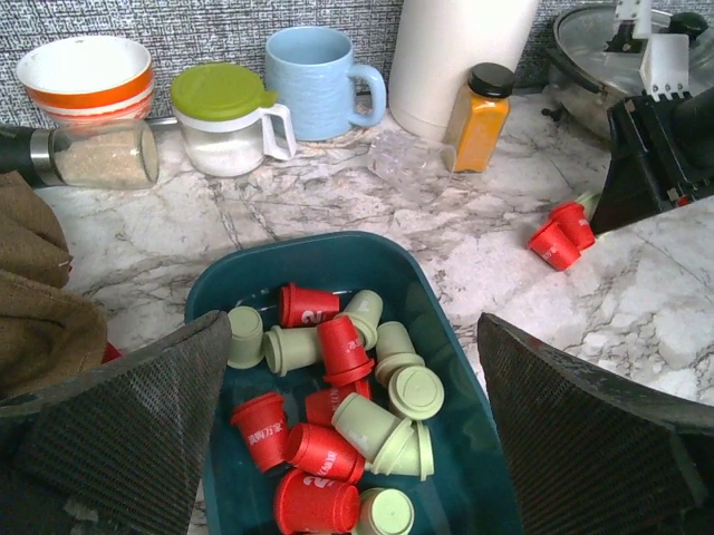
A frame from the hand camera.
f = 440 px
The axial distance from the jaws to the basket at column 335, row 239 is 14.3 cm.
